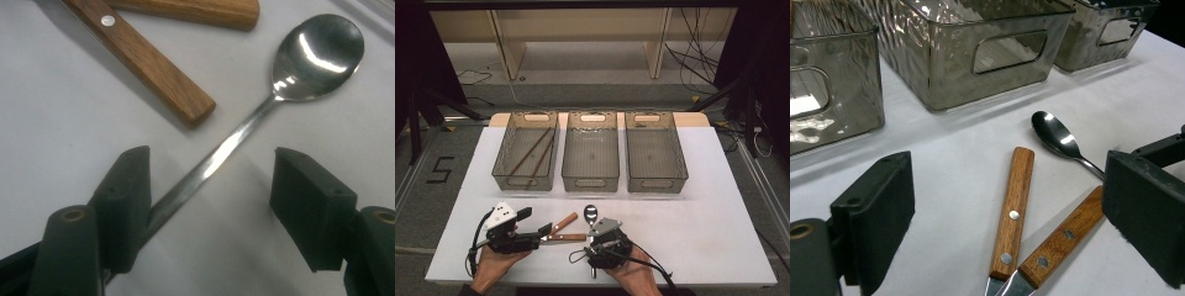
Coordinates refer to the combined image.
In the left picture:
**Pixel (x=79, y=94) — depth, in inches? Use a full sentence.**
The depth of pixel (x=79, y=94) is 4.8 in.

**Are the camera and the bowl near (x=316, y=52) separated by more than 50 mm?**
Yes.

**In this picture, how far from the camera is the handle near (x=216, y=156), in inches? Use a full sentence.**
In this image, the depth of the handle near (x=216, y=156) is roughly 4.6 in.

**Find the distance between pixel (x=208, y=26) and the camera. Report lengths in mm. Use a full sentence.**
The camera sees pixel (x=208, y=26) at a depth of 143 mm.

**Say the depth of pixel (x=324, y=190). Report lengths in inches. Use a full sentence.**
In camera coordinates, pixel (x=324, y=190) has a depth of 2.7 in.

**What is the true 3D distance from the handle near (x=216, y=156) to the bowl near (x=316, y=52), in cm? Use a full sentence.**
Measured point to point, the handle near (x=216, y=156) and the bowl near (x=316, y=52) are 7.0 cm apart.

